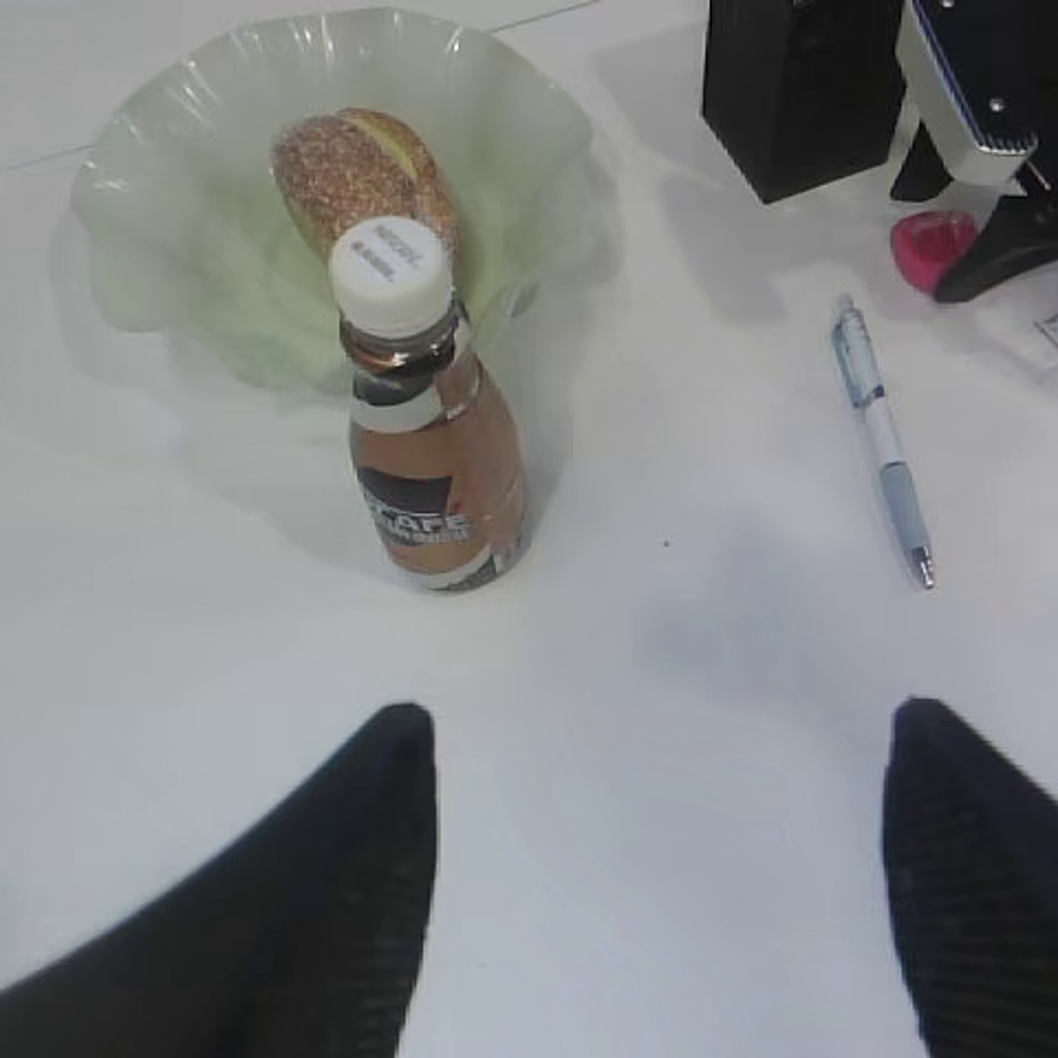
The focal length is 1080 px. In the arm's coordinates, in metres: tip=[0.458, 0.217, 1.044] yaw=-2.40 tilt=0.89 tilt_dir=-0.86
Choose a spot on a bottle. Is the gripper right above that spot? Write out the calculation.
Bottle: at (435, 452)
Where the gripper would land: (612, 1007)
Gap right in the picture ≈ -0.063 m
Gap up in the picture ≈ 0.151 m
Picture right, in the arm's axes = (cos(yaw), sin(yaw)) = (cos(-2.40), sin(-2.40)) = (-0.737, -0.675)
Picture up, in the arm's axes = (-sin(yaw), cos(yaw)) = (0.675, -0.737)
Move = gap right * picture right + gap up * picture up = -0.063 * (-0.737, -0.675) + 0.151 * (0.675, -0.737) = (0.148, -0.069) m
Target = tip + move = (0.458, 0.217) + (0.148, -0.069) = (0.606, 0.148) m
Distance to move = sqrt(0.148^2 + (-0.069)^2) = 0.163 m
Lined up (within 0.02 m)? 0.163 >= 0.02, so no
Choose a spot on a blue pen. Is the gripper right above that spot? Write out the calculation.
Blue pen: at (851, 347)
Where the gripper would land: (612, 1007)
Gap right in the picture ≈ 0.099 m
Gap up in the picture ≈ 0.265 m
Picture right, in the arm's axes = (cos(yaw), sin(yaw)) = (cos(-2.40), sin(-2.40)) = (-0.737, -0.675)
Picture up, in the arm's axes = (-sin(yaw), cos(yaw)) = (0.675, -0.737)
Move = gap right * picture right + gap up * picture up = 0.099 * (-0.737, -0.675) + 0.265 * (0.675, -0.737) = (0.106, -0.262) m
Target = tip + move = (0.458, 0.217) + (0.106, -0.262) = (0.564, -0.045) m
Distance to move = sqrt(0.106^2 + (-0.262)^2) = 0.283 m
Lined up (within 0.02 m)? 0.283 >= 0.02, so no
